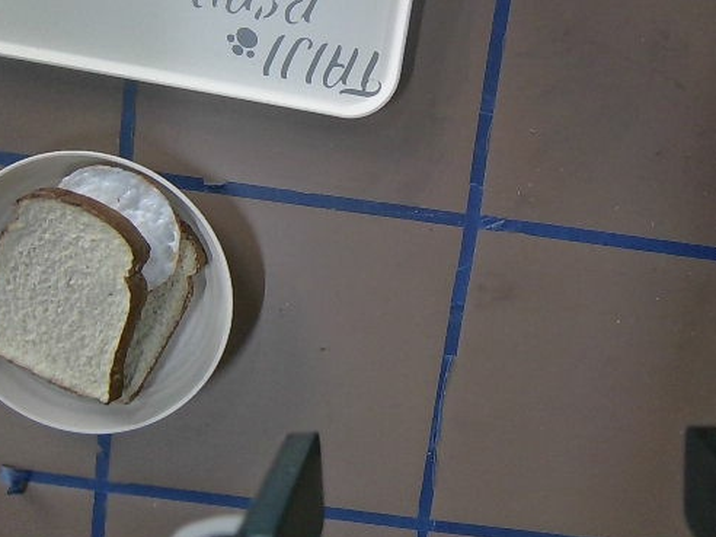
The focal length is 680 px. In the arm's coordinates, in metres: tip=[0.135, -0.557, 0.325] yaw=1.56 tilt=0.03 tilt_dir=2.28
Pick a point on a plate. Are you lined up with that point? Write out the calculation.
Plate: at (189, 360)
Spot straight below the gripper: (457, 248)
Gap right in the picture ≈ -0.191 m
Gap up in the picture ≈ -0.075 m
Picture right, in the arm's axes = (cos(yaw), sin(yaw)) = (cos(1.56), sin(1.56)) = (0.011, 1.000)
Picture up, in the arm's axes = (-sin(yaw), cos(yaw)) = (-1.000, 0.011)
Move = gap right * picture right + gap up * picture up = -0.191 * (0.011, 1.000) + (-0.075) * (-1.000, 0.011) = (0.073, -0.192) m
New position = tip + move = (0.135, -0.557) + (0.073, -0.192) = (0.208, -0.749) m
Distance to move = sqrt(0.073^2 + (-0.192)^2) = 0.205 m
Lined up (within 0.02 m)? 0.205 >= 0.02, so no
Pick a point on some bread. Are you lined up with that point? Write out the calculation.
Bread: at (63, 296)
Spot straight below the gripper: (457, 248)
Gap right in the picture ≈ -0.261 m
Gap up in the picture ≈ -0.021 m
Picture right, in the arm's axes = (cos(yaw), sin(yaw)) = (cos(1.56), sin(1.56)) = (0.011, 1.000)
Picture up, in the arm's axes = (-sin(yaw), cos(yaw)) = (-1.000, 0.011)
Move = gap right * picture right + gap up * picture up = -0.261 * (0.011, 1.000) + (-0.021) * (-1.000, 0.011) = (0.018, -0.261) m
New position = tip + move = (0.135, -0.557) + (0.018, -0.261) = (0.153, -0.818) m
Distance to move = sqrt(0.018^2 + (-0.261)^2) = 0.262 m
Lined up (within 0.02 m)? 0.262 >= 0.02, so no
